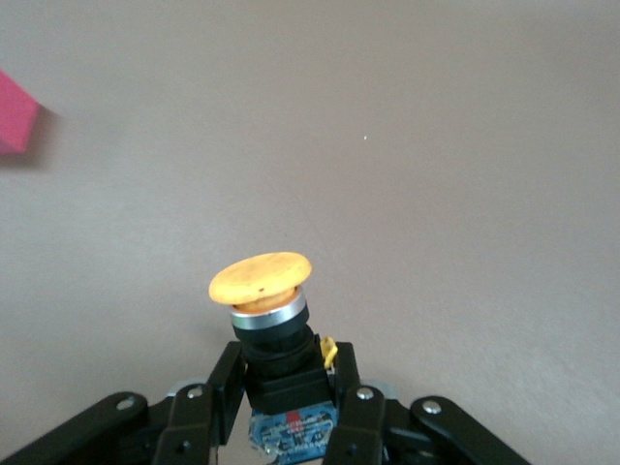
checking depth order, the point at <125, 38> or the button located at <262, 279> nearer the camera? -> The button located at <262, 279>, I think.
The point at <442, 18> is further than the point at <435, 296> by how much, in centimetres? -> I'd say 8.4 cm.
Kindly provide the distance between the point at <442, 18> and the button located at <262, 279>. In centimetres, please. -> 34.6 cm
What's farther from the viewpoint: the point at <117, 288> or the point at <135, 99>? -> My answer is the point at <135, 99>.
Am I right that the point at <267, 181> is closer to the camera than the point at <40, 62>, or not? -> yep
